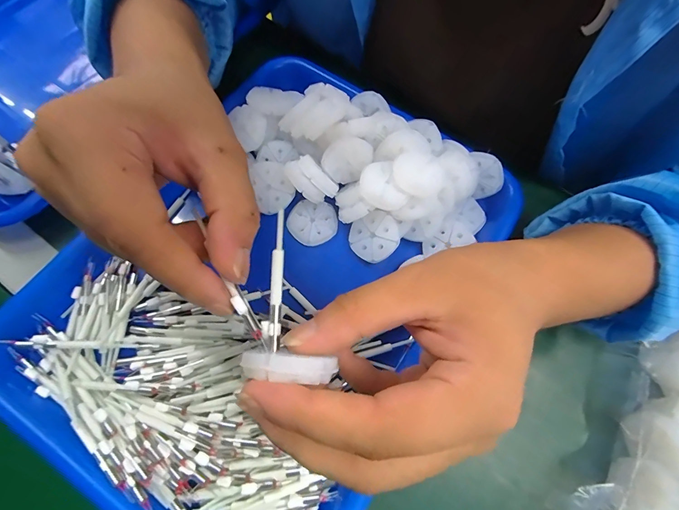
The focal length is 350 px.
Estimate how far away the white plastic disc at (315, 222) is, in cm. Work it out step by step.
Edges: (286, 223), (338, 223)
Actual size: about 4.1 cm
Size in pixels = 338 - 286 = 52 px
Distance from the camera = focal length * actual size / size in pixels = 350 * 4.1 / 52 = 27.6 cm
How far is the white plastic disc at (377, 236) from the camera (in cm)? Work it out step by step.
Edges: (374, 209), (374, 263)
Actual size: about 4.0 cm
Size in pixels = 263 - 209 = 54 px
Distance from the camera = focal length * actual size / size in pixels = 350 * 4.0 / 54 = 25.9 cm
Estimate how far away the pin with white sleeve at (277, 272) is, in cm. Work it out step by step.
Edges: (280, 211), (273, 351)
Actual size: about 6.1 cm
Size in pixels = sqrt((280 - 273)^2 + (351 - 211)^2) = 140 px
Distance from the camera = focal length * actual size / size in pixels = 350 * 6.1 / 140 = 15.2 cm
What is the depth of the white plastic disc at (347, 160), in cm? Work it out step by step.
Edges: (362, 139), (332, 179)
Actual size: about 3.8 cm
Size in pixels = sqrt((362 - 332)^2 + (179 - 139)^2) = 50 px
Distance from the camera = focal length * actual size / size in pixels = 350 * 3.8 / 50 = 26.6 cm
